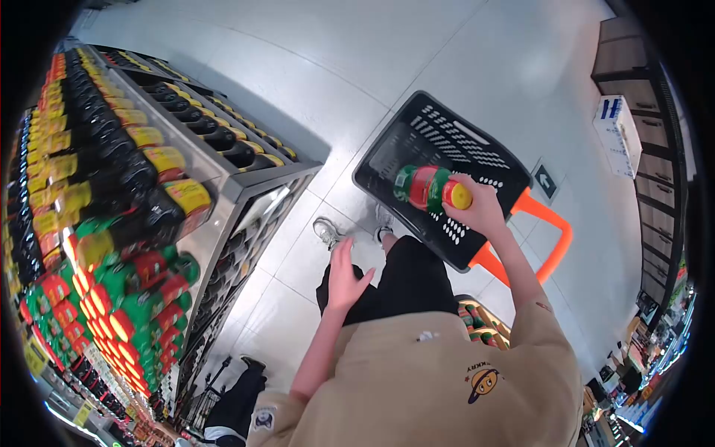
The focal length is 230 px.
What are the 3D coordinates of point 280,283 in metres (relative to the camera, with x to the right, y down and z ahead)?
(-0.500, 0.342, 1.463)

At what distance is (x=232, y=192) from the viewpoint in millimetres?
354

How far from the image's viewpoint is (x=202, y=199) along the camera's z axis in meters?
0.31

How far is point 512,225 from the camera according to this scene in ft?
4.15

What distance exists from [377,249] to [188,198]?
104.5 centimetres

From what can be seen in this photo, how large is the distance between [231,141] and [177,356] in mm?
724

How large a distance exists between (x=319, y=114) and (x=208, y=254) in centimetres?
98.3

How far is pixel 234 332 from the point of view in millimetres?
1713

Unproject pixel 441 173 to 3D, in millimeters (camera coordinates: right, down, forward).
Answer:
(164, -110, 398)

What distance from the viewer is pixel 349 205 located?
126.8 centimetres

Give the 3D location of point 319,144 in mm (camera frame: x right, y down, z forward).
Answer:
(-184, -466, 1147)

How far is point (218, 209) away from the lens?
0.36 meters

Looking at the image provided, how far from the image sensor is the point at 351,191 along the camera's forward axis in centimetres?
124.7

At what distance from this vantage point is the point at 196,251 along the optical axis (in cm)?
39.8

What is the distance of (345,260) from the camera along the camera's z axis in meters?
0.45
